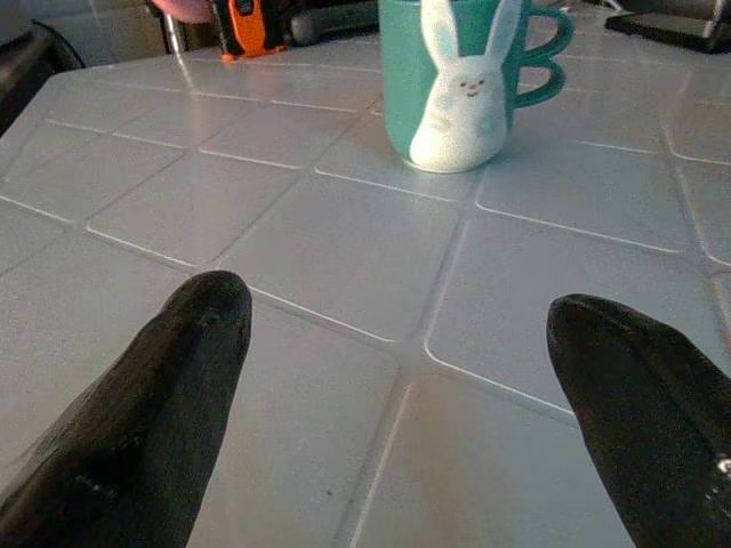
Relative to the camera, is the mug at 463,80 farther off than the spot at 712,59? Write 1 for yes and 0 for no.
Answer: 0
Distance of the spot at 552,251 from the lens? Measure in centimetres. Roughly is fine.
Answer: 21 centimetres, roughly.
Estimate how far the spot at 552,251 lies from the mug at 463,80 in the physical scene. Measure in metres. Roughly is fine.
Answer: About 0.09 metres, straight-line.
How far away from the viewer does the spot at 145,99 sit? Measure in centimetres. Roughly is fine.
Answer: About 44 centimetres from the camera.
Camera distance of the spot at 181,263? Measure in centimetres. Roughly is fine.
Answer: Its depth is about 22 centimetres.
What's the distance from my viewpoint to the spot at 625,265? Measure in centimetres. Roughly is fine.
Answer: Somewhere near 20 centimetres.
